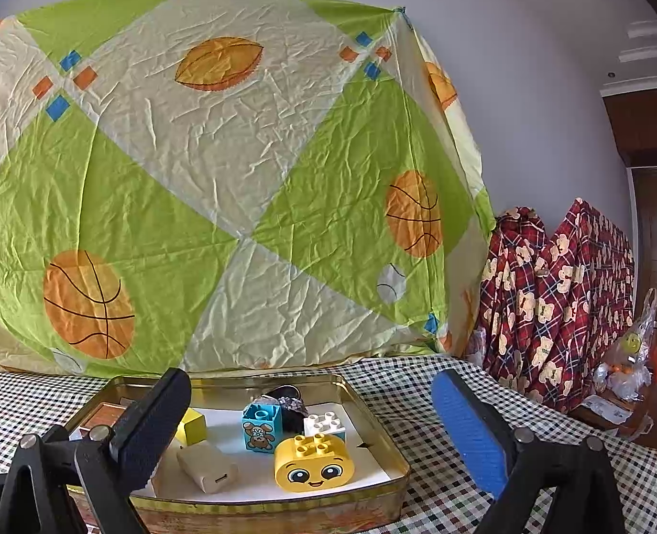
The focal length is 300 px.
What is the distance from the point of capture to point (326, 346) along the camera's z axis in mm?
457

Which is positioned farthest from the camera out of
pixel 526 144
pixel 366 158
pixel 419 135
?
pixel 526 144

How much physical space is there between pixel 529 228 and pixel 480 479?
800mm

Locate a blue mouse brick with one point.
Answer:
(260, 428)

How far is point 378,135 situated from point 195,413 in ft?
1.654

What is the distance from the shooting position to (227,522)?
0.122 meters

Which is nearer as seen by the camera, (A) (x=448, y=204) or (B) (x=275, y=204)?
(B) (x=275, y=204)

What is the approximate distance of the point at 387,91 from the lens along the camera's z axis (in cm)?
49.6

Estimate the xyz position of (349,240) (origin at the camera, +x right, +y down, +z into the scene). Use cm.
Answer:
(3.3, -4.2, 46.7)

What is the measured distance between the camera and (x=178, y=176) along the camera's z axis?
1.165 feet

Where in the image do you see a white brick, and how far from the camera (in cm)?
(325, 424), 23.3 cm

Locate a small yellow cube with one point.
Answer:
(192, 425)

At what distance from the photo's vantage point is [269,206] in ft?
1.354

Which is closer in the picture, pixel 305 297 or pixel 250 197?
pixel 250 197

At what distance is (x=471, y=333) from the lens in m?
0.629

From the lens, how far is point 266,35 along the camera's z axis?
15.63 inches

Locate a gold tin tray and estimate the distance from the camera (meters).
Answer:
[259,516], 0.127 meters

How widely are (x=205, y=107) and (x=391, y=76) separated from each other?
37.2 centimetres

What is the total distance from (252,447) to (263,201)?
1.046ft

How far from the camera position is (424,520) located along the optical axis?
155mm

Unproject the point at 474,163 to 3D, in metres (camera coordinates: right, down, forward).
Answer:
(0.311, -0.224, 0.545)

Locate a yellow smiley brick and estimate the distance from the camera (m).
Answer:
(314, 463), 0.187 m

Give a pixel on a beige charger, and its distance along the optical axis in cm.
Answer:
(207, 468), 18.0 cm
